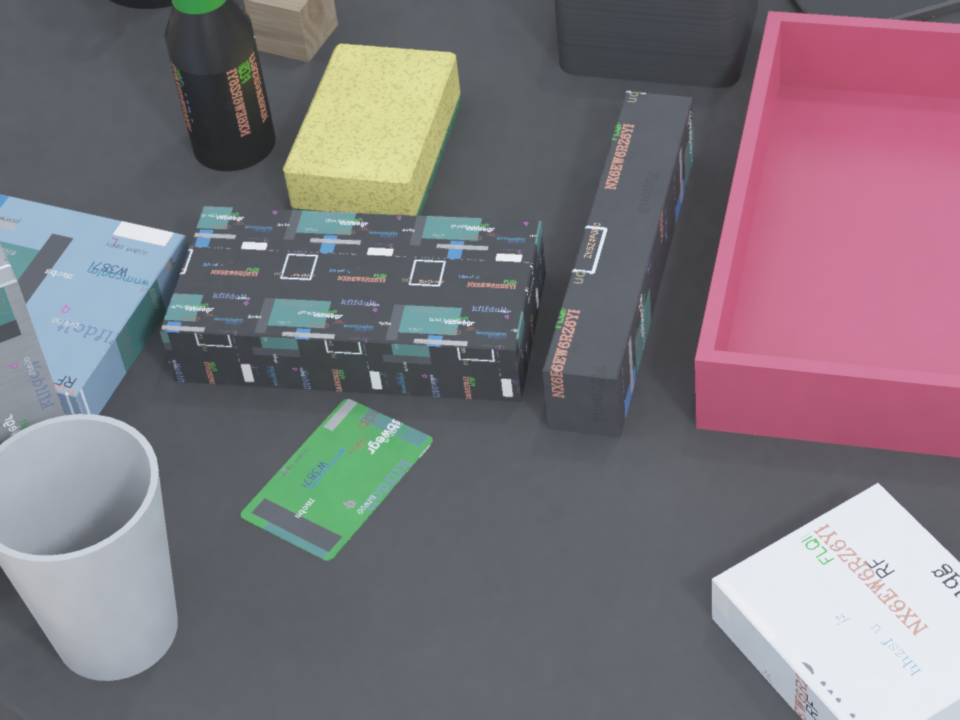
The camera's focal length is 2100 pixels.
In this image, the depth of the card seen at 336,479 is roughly 100 cm.
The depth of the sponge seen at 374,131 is 112 cm.
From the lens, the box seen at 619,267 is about 102 cm away.
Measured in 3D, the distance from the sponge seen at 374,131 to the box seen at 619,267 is 17 cm.
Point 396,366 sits 102 cm from the camera.
